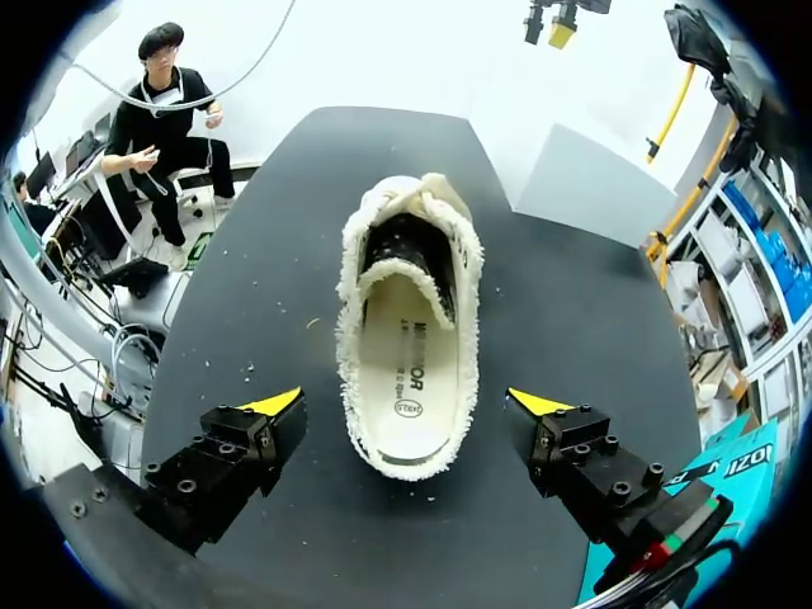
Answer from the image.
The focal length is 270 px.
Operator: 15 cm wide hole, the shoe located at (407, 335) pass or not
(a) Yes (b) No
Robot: a
